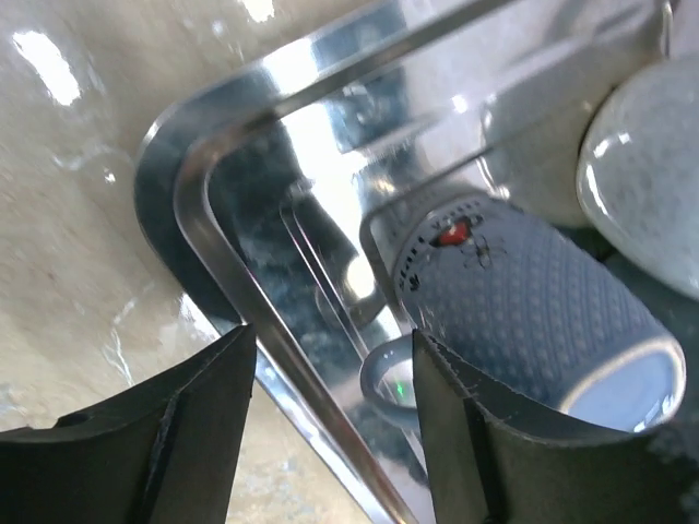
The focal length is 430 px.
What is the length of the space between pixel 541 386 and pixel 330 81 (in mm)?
110

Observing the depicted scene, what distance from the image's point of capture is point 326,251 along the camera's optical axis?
166mm

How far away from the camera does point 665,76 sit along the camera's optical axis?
0.523 feet

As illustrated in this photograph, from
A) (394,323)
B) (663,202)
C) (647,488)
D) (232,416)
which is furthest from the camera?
(394,323)

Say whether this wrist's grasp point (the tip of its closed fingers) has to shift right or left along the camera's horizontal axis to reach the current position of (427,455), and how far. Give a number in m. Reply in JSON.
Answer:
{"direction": "right", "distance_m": 0.028}

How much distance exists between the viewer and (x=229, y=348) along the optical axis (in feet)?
0.384

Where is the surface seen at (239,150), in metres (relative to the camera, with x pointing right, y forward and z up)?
(-0.038, 0.139, 0.038)

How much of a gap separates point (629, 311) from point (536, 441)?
90 mm

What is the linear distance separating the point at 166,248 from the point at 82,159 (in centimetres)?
3.5

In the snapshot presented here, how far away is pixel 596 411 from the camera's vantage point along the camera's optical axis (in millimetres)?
116

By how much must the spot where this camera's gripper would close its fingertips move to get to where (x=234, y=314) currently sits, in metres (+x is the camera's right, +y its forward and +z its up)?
(-0.036, 0.005, 0.007)

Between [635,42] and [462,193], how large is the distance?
0.303ft

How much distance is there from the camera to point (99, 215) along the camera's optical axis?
0.442 ft

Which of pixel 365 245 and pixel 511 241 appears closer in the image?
pixel 511 241

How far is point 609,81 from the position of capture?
175 mm

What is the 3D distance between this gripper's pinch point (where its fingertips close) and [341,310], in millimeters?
33

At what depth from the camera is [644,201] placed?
15.0cm

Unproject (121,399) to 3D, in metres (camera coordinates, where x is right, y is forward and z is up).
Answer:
(-0.047, 0.084, -0.027)

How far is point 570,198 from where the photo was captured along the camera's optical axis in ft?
0.646

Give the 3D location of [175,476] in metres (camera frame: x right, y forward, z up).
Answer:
(-0.034, 0.079, -0.040)

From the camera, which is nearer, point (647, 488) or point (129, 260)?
point (647, 488)

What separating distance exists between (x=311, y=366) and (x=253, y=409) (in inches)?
1.29

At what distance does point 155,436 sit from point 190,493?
0.94 inches

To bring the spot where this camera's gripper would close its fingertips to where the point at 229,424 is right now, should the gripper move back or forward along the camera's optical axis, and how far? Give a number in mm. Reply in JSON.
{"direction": "back", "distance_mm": 33}

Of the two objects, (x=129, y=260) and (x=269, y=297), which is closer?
(x=129, y=260)

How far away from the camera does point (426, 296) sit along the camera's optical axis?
0.154 metres

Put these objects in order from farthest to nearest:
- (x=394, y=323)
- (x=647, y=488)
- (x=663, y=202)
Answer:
(x=394, y=323) > (x=663, y=202) > (x=647, y=488)
